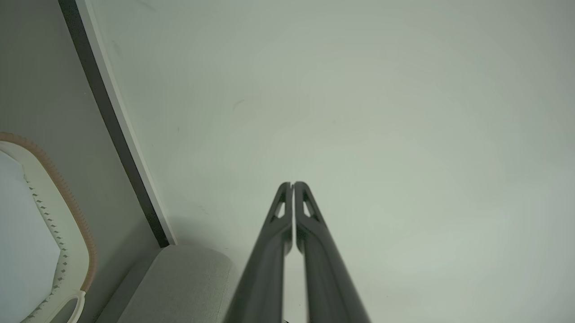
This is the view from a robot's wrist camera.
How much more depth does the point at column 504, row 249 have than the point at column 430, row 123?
roughly 0.245 m
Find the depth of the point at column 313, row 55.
roughly 0.491 m
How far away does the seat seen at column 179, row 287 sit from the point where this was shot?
roughly 0.562 m
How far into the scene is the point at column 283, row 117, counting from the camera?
roughly 0.567 m
